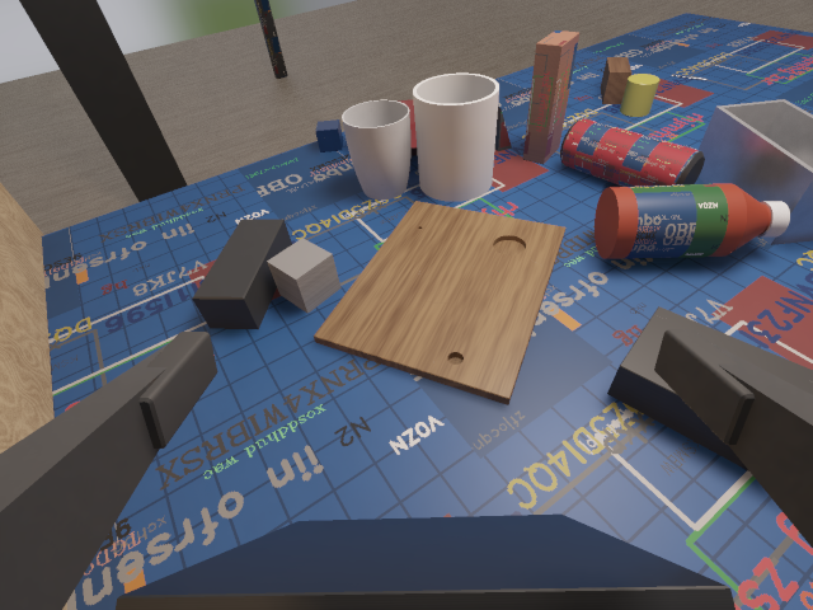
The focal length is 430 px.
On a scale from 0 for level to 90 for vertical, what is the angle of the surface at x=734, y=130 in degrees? 89
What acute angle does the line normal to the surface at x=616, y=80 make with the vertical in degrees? 90
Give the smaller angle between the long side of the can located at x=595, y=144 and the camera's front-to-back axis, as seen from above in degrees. 37
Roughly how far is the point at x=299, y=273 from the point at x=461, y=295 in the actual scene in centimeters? 13.7
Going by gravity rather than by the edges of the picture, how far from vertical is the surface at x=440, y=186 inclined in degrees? 1
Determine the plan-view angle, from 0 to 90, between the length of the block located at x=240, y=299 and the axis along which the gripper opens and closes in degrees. 84
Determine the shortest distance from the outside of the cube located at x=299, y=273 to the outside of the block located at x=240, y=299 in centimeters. 0.5
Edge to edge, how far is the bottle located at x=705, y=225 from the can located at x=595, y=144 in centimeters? 2.9
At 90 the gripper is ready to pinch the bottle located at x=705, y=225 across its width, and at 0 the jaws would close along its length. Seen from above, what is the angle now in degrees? 4
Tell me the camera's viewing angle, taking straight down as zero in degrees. 45
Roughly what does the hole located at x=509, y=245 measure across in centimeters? 3.1
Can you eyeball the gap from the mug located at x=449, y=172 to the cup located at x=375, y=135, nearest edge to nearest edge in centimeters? 0.5
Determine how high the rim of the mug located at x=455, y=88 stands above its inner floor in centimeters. 10.3
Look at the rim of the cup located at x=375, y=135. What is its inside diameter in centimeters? 6.8
